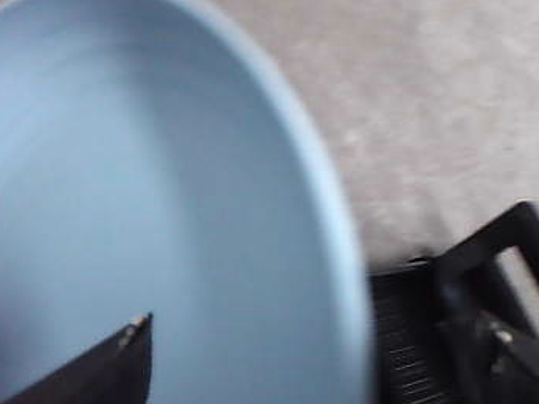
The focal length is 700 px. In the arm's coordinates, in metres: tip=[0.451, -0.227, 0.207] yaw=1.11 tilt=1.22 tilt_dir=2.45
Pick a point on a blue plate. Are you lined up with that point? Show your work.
Blue plate: at (104, 160)
Going straight down, the gripper lands at: (314, 339)
Gap right in the picture ≈ -0.040 m
Gap up in the picture ≈ 0.080 m
Picture right, in the arm's axes = (cos(yaw), sin(yaw)) = (cos(1.11), sin(1.11)) = (0.445, 0.896)
Picture up, in the arm's axes = (-sin(yaw), cos(yaw)) = (-0.896, 0.445)
Move = gap right × picture right + gap up × picture up = -0.040 × (0.445, 0.896) + 0.080 × (-0.896, 0.445) = (-0.089, 0.000) m
New position = tip + move = (0.451, -0.227) + (-0.089, 0.000) = (0.362, -0.227) m
Length of the move = √((-0.089)² + 0.000²) = 0.089 m
Lined up (within 0.02 m)? 0.089 ≥ 0.02, so no
